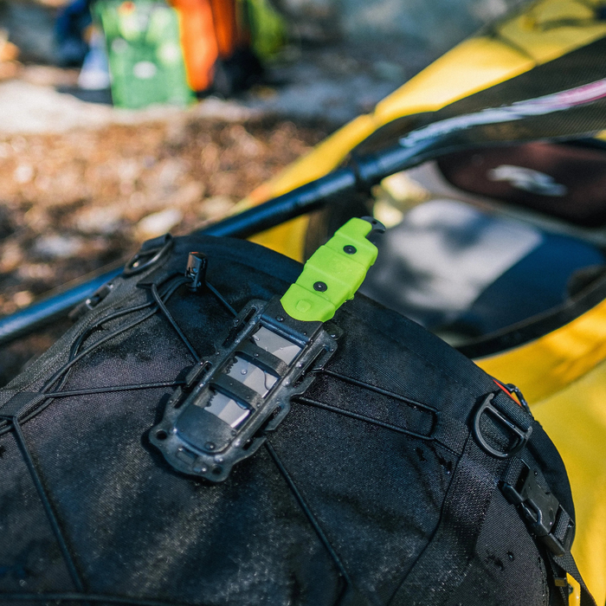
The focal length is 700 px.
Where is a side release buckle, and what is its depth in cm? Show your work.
Pixel: (539, 511)
Edge pixels: (518, 480), (566, 550)
Span in pixels = √((566 − 518)² + (550 − 480)²) = 85 px
Physical span ≈ 5.5 cm
Distance from the camera = focal length × physical span ÷ span in pixels = 700 × 5.5 ÷ 85 = 45.3 cm
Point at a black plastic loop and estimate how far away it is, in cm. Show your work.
Pixel: (504, 422)
Edge pixels: (479, 408), (518, 451)
Span in pixels = √((518 − 479)² + (451 − 408)²) = 58 px
Physical span ≈ 3.9 cm
Distance from the camera = focal length × physical span ÷ span in pixels = 700 × 3.9 ÷ 58 = 47.1 cm
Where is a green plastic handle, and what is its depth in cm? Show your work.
Pixel: (332, 273)
Edge pixels: (295, 319), (375, 222)
Span in pixels = √((375 − 295)² + (319 − 222)²) = 126 px
Physical span ≈ 8.8 cm
Distance from the camera = focal length × physical span ÷ span in pixels = 700 × 8.8 ÷ 126 = 48.9 cm
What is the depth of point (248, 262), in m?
0.54
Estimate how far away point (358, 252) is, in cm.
50.3
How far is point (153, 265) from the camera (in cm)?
55.0
